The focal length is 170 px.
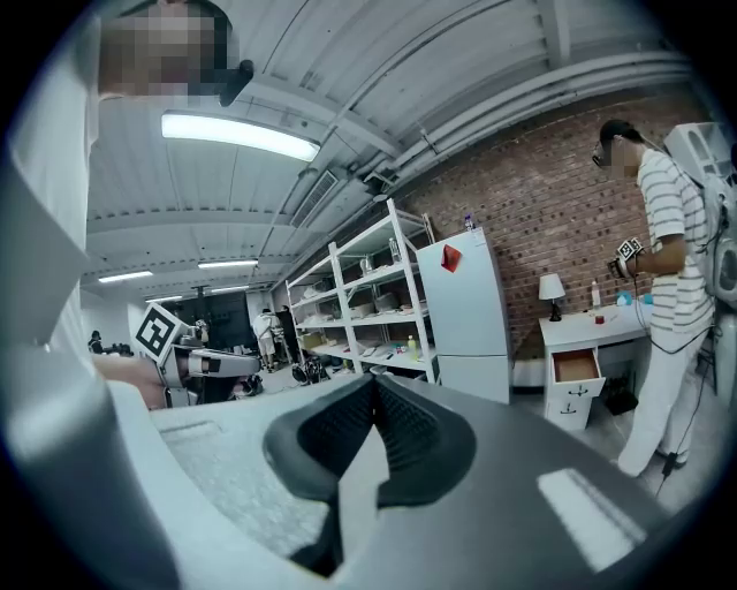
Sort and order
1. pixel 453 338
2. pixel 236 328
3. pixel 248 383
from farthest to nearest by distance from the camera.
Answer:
1. pixel 248 383
2. pixel 236 328
3. pixel 453 338

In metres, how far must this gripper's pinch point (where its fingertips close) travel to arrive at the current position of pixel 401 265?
1.318

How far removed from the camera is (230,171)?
138.5 cm

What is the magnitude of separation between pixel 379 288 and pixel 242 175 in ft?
7.451

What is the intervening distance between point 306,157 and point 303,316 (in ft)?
11.133

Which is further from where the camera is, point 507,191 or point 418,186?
point 418,186

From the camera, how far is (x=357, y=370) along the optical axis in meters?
1.990

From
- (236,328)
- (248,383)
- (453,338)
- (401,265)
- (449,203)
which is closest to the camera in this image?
(453,338)

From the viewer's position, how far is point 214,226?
7.202ft

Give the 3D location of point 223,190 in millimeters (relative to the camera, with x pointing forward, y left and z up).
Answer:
(1601, 1832, 1222)

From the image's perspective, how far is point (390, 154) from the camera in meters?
1.645

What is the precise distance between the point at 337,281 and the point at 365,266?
446mm

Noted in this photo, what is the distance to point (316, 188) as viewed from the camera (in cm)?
193.5

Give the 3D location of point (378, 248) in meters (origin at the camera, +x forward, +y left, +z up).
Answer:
(2.282, -0.099, 0.541)

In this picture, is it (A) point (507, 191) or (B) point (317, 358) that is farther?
(B) point (317, 358)

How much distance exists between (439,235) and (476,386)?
149.4cm

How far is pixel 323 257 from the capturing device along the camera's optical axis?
11.349 feet

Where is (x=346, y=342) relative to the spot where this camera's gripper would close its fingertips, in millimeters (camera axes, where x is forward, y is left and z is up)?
(2709, 411, -857)

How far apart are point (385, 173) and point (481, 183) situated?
103.8 centimetres

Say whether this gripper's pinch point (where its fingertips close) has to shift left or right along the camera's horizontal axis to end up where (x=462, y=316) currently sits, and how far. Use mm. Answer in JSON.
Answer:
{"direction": "right", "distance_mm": 649}

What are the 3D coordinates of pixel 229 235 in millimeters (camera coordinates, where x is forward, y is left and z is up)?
(2610, 2609, 980)

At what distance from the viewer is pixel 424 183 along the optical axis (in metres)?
1.819

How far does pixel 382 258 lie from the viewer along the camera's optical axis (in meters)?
2.344

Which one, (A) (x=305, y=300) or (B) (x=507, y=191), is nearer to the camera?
(B) (x=507, y=191)

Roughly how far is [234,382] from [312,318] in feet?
9.426

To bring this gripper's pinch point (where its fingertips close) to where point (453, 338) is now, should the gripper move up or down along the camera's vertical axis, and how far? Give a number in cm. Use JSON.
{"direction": "down", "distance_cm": 31.4}

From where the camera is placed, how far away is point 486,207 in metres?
1.402
